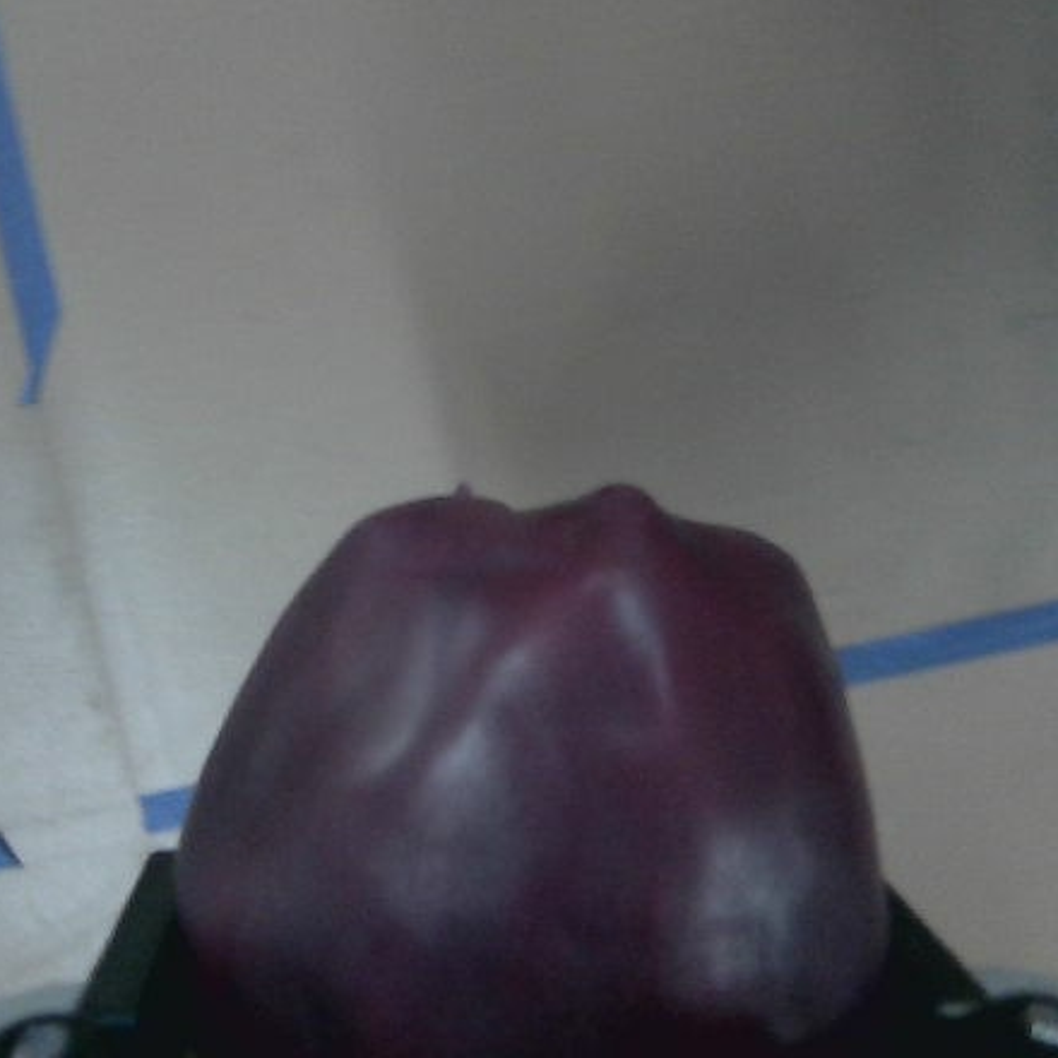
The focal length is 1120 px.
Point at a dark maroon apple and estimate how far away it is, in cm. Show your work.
Position in the image: (535, 799)
Endpoints: (200, 780), (859, 766)
Size in the image = √((859 − 200)² + (780 − 766)²) = 659 px
Physical size ≈ 9.5 cm
Distance from the camera = focal length × physical size / size in the image = 1120 × 9.5 / 659 = 16.1 cm
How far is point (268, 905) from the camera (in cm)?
14.4
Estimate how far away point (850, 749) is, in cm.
16.5
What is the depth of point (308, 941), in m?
0.144
